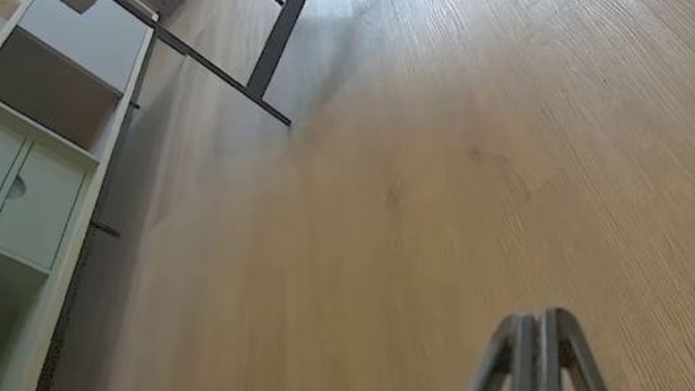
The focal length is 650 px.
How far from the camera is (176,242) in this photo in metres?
1.72

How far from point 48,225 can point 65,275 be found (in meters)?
0.16

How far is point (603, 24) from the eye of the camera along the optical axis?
83.3 cm

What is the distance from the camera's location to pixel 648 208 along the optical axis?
0.62 meters

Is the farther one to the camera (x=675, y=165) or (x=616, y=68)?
(x=616, y=68)

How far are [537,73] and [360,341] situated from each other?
1.464 ft

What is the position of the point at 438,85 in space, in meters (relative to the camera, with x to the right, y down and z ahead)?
(0.151, -0.185, 1.108)

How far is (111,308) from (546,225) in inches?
54.57

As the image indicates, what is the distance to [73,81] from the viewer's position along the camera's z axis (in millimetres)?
2177

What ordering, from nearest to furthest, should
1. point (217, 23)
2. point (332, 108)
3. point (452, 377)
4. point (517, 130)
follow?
point (452, 377) < point (517, 130) < point (332, 108) < point (217, 23)

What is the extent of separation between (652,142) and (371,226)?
496 millimetres

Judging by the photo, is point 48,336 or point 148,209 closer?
point 48,336

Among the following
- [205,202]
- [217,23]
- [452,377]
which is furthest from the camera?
[217,23]

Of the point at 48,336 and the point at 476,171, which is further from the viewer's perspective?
the point at 48,336

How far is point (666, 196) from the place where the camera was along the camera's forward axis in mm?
605

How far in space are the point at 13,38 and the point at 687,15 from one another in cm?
190.0

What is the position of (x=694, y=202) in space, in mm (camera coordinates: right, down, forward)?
(328, 6, 572)

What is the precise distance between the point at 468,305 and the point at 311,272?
403 millimetres

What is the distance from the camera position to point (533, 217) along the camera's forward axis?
0.76m

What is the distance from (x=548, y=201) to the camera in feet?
2.44

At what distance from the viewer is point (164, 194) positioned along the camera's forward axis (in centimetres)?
199.9

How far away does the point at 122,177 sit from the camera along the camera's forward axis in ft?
8.09

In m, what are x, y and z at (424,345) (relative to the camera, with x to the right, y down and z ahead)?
(0.093, 0.183, 0.801)
